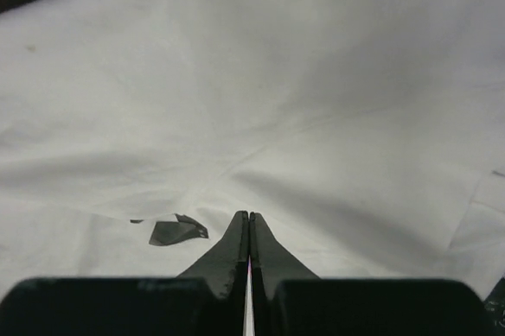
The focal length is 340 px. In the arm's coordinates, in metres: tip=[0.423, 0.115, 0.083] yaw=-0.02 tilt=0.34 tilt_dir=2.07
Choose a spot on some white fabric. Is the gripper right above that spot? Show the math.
White fabric: at (341, 102)
Spot straight below the gripper: (267, 151)
Gap right in the image ≈ 0.039 m
Gap up in the image ≈ 0.033 m
Image right, in the arm's axes = (cos(yaw), sin(yaw)) = (cos(-0.02), sin(-0.02)) = (1.000, -0.020)
Image up, in the arm's axes = (-sin(yaw), cos(yaw)) = (0.020, 1.000)
Move = gap right · image right + gap up · image up = 0.039 · (1.000, -0.020) + 0.033 · (0.020, 1.000) = (0.040, 0.032) m
Target = tip + move = (0.423, 0.115) + (0.040, 0.032) = (0.463, 0.147) m
Length of the move = √(0.040² + 0.032²) = 0.051 m
Lined up (within 0.02 m)? 0.051 ≥ 0.02, so no
